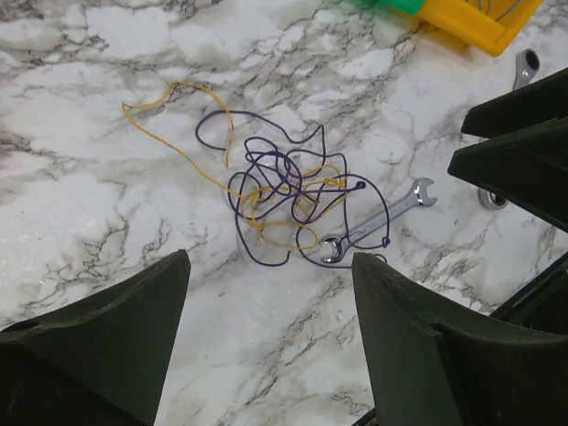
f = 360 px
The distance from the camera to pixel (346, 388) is 30 cm.
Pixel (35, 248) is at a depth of 23 cm.
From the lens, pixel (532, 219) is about 42 cm away.
